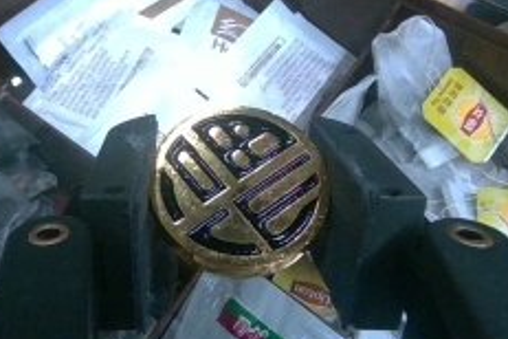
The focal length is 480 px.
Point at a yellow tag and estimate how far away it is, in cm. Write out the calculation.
Pixel: (462, 113)
Edges: (436, 87), (497, 143)
Span in pixels = √((497 - 436)² + (143 - 87)²) = 83 px
Physical span ≈ 3.1 cm
Distance from the camera = focal length · physical span / span in pixels = 480 · 3.1 / 83 = 17.9 cm
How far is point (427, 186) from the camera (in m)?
0.169
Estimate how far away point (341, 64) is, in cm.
21.0
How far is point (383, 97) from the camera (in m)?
0.177
